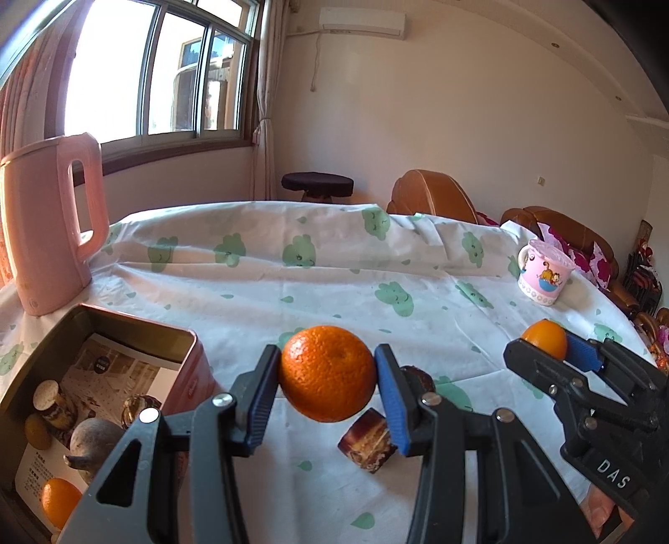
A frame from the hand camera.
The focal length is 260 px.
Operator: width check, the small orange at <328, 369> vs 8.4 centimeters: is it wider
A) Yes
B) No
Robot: B
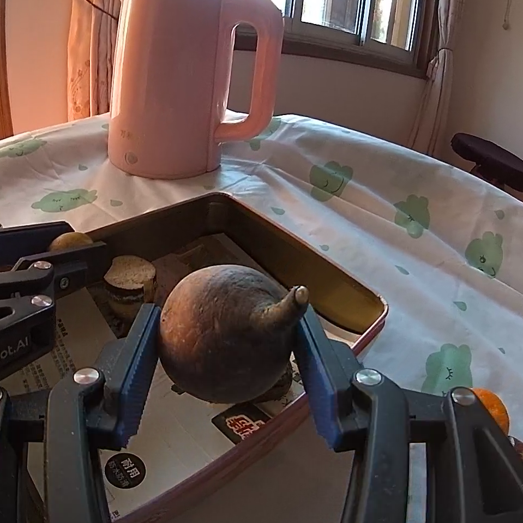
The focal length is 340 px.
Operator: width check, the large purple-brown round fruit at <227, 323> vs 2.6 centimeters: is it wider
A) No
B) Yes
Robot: B
